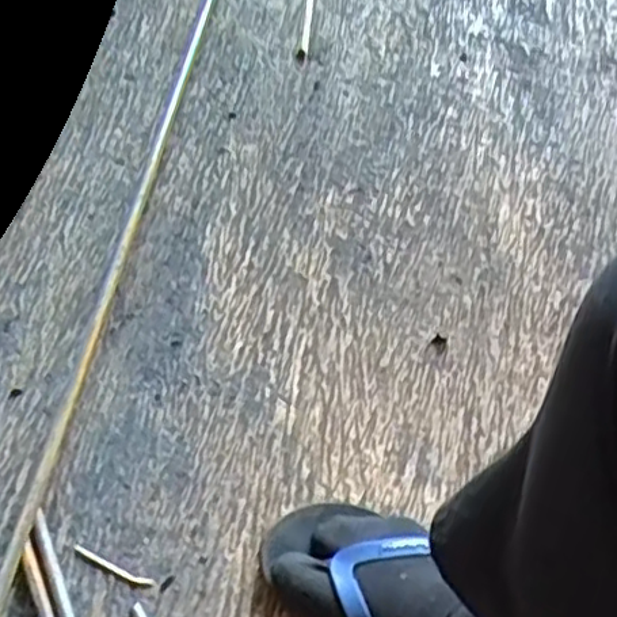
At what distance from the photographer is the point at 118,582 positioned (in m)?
0.653

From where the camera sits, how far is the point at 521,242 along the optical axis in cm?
81.3

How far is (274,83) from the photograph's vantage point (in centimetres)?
92.9

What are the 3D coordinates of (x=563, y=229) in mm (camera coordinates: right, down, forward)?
(256, -79, 815)

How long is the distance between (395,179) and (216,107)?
0.712ft

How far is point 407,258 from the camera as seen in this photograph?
31.64 inches

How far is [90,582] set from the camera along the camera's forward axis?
65.3 cm

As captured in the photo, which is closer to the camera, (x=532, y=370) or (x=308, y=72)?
(x=532, y=370)

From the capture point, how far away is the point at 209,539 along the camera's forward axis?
0.670m

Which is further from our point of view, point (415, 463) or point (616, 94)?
point (616, 94)

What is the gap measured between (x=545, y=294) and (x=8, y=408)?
0.503 m

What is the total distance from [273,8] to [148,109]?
0.209 meters

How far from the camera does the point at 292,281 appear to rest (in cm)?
79.2

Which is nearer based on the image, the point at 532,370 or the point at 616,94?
the point at 532,370

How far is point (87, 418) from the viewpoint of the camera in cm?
72.1

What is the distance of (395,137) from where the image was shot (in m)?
0.885

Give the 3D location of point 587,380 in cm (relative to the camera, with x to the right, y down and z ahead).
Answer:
(10.0, 2.6, 29.0)

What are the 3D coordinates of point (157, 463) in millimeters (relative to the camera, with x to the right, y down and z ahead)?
(-127, 131, 700)

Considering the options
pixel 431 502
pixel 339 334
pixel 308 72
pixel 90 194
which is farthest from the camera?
pixel 308 72

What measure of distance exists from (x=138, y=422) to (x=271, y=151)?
32.8cm

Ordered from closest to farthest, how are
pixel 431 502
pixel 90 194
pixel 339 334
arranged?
pixel 431 502, pixel 339 334, pixel 90 194

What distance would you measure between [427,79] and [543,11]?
0.200 m

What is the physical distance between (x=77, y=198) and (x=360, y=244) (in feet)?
0.953
